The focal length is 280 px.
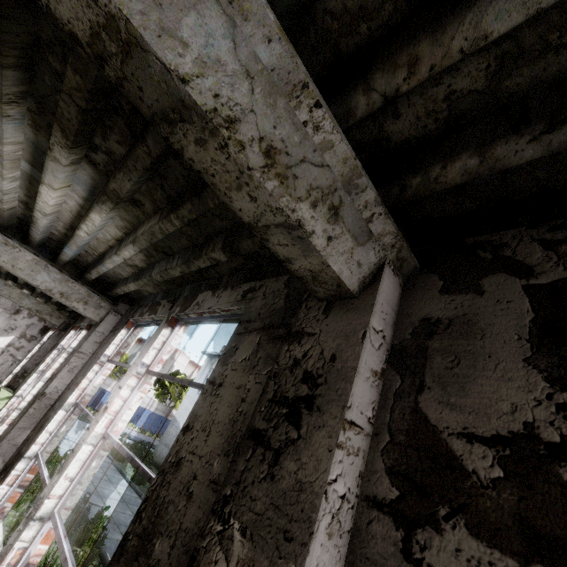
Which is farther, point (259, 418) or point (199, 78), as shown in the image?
point (259, 418)

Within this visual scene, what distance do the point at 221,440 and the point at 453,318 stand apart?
1.58 meters

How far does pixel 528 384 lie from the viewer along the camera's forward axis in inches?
41.3

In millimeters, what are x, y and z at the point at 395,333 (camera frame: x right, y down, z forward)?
(610, 273, 1544)

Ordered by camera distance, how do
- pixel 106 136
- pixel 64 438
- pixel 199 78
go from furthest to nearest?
pixel 64 438 > pixel 106 136 > pixel 199 78

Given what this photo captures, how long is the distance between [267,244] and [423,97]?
3.32ft

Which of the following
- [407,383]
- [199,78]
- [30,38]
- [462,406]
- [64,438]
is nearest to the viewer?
[199,78]

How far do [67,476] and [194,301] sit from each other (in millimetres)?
2263

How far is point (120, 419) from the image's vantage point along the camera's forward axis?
3373 millimetres

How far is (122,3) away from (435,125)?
135 centimetres

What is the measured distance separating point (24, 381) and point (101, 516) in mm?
4751

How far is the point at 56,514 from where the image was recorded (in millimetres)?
2834

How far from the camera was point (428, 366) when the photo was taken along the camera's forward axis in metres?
1.32

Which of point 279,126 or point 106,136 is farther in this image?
point 106,136

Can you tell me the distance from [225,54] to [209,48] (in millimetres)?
57

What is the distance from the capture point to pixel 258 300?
8.96 ft

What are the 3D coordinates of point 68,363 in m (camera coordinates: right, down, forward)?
(-3.99, 1.49, 5.27)

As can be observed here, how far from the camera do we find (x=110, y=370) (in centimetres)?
509

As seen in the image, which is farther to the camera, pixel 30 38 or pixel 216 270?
pixel 216 270

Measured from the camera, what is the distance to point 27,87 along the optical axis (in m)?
2.28

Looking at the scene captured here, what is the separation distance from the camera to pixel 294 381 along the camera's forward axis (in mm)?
1458

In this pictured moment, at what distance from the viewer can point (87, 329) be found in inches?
316

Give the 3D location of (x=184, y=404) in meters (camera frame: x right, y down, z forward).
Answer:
(-7.24, 8.86, 20.78)
